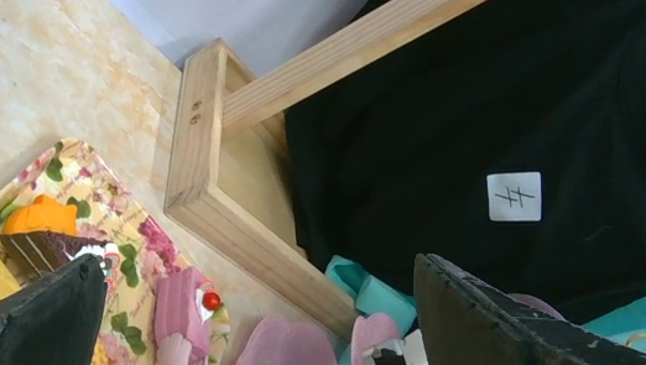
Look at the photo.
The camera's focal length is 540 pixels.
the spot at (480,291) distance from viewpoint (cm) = 11.5
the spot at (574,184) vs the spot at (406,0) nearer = spot at (406,0)
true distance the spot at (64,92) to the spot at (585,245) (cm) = 49.8
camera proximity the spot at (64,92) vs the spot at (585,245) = spot at (64,92)
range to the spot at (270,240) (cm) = 51.3
